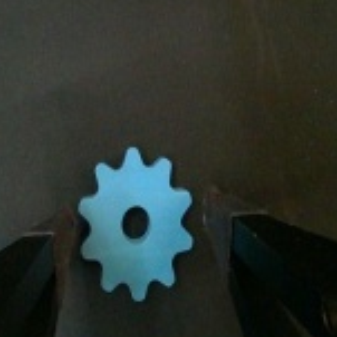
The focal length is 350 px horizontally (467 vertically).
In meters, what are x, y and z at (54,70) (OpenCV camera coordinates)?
(-0.048, -0.031, 0.143)

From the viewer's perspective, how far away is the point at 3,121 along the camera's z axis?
142 mm

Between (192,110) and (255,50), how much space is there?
3.3 cm

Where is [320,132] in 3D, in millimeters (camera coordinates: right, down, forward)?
(66, -12, 160)

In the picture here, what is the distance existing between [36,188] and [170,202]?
0.058m

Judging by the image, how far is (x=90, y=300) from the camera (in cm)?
15.2

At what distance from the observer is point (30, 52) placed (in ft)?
0.464

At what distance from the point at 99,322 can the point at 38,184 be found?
0.053 metres

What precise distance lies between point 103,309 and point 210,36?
0.100m

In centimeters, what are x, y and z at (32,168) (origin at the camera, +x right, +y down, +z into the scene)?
(-5.9, 0.0, 14.6)

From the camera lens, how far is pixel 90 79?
0.146m

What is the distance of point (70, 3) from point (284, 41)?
0.302 ft

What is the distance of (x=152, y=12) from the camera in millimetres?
147

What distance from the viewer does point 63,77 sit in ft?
0.473

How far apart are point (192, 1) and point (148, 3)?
0.74 inches

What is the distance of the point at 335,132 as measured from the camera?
0.529 ft

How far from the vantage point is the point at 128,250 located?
14.7 centimetres

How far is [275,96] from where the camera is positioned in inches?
6.15
